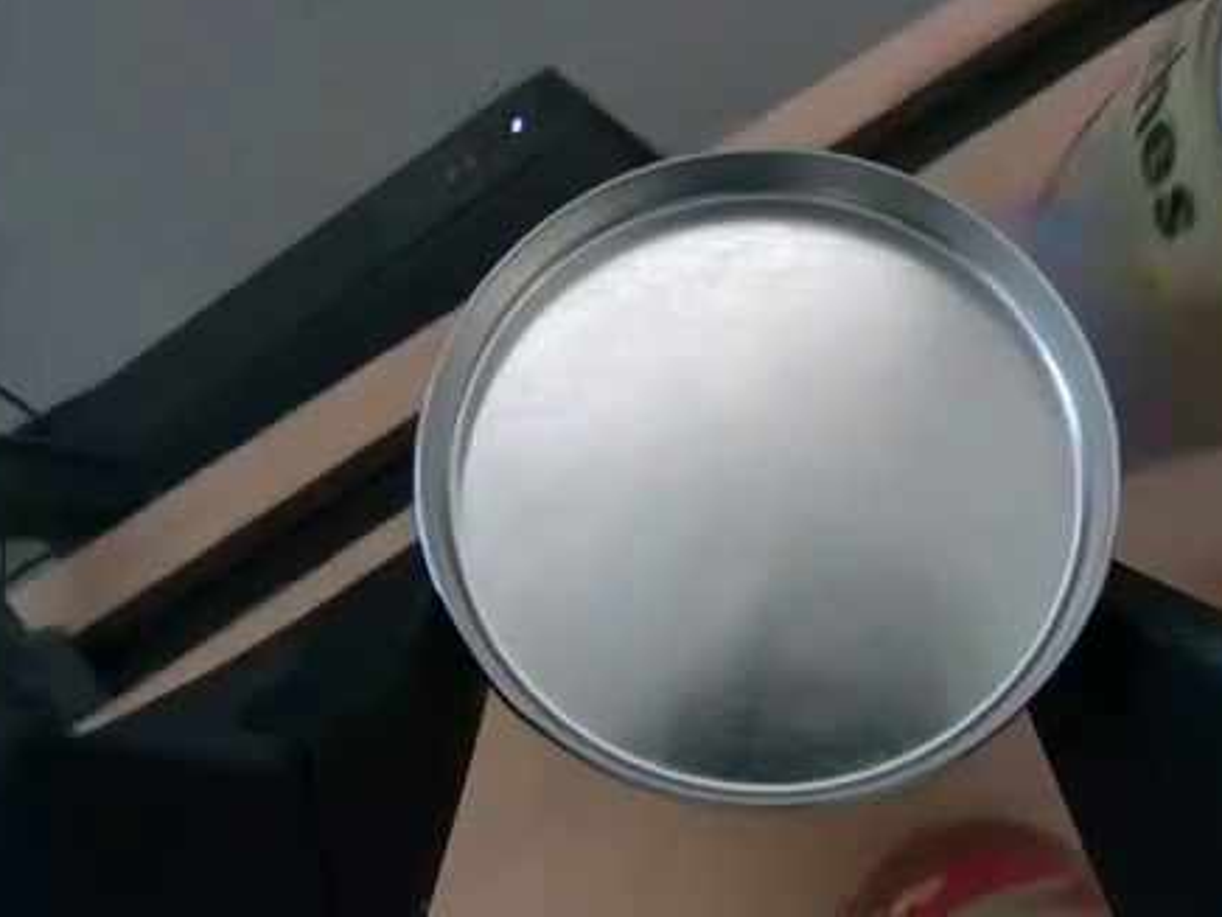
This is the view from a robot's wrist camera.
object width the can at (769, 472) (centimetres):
6.9
